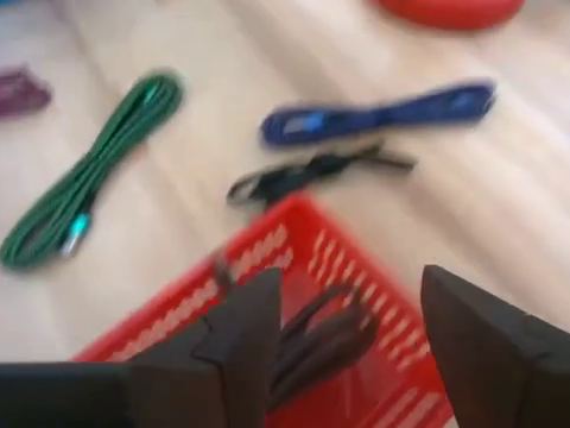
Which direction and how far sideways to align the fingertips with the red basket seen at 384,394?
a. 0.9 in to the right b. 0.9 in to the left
a.
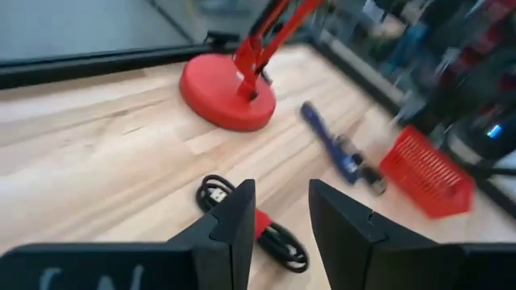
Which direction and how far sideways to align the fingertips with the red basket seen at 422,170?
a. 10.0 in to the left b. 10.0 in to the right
b.
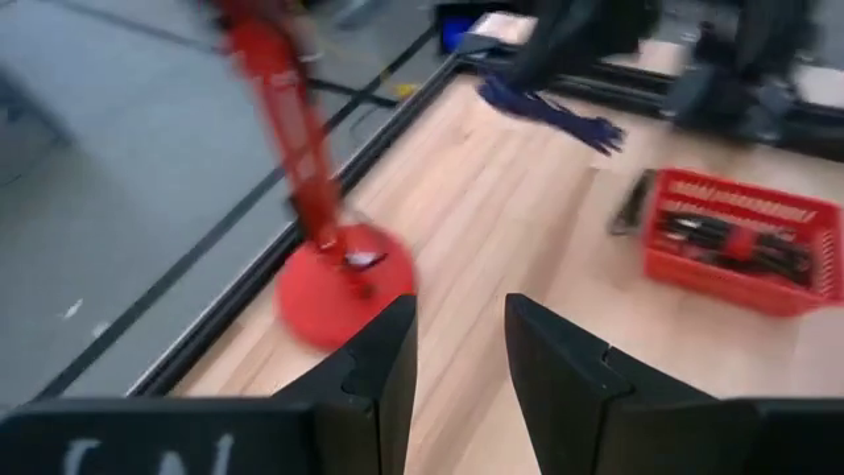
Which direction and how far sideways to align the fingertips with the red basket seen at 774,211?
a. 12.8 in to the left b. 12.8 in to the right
b.
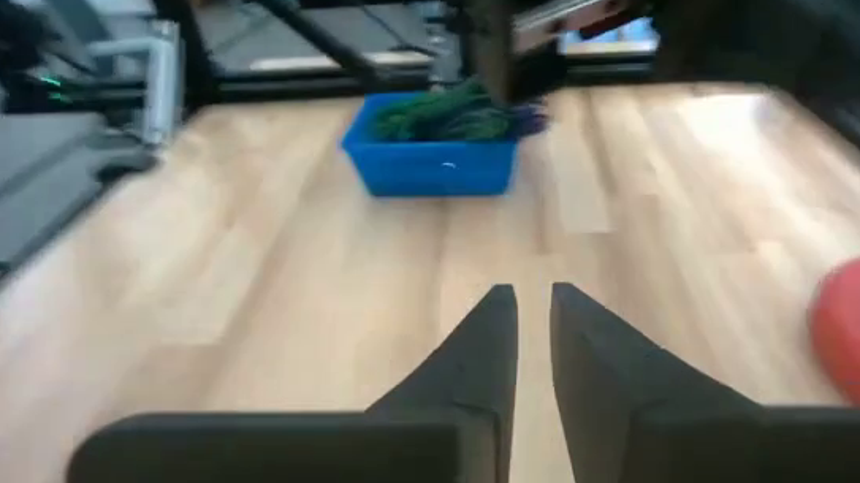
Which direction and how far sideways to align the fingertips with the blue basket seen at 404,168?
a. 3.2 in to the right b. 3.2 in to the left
b.
